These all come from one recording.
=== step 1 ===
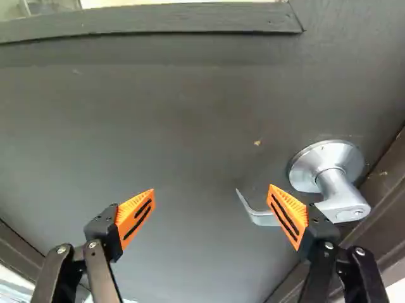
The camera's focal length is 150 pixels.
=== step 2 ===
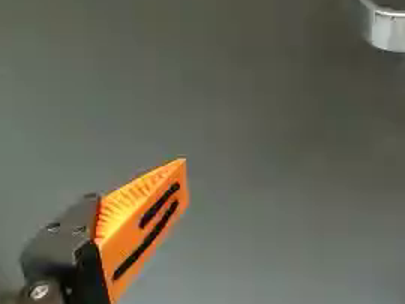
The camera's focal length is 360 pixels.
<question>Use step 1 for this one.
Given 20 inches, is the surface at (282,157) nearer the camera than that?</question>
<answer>yes</answer>
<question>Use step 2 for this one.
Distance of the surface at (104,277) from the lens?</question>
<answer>5.7 inches</answer>
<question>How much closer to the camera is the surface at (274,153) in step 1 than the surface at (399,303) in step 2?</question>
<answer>11.7 inches</answer>
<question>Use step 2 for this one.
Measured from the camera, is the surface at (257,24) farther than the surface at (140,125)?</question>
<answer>no</answer>
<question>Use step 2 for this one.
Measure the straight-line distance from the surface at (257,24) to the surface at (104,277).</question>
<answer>7.4 inches</answer>
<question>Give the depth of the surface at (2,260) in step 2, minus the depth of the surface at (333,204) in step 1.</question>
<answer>22.7 inches</answer>
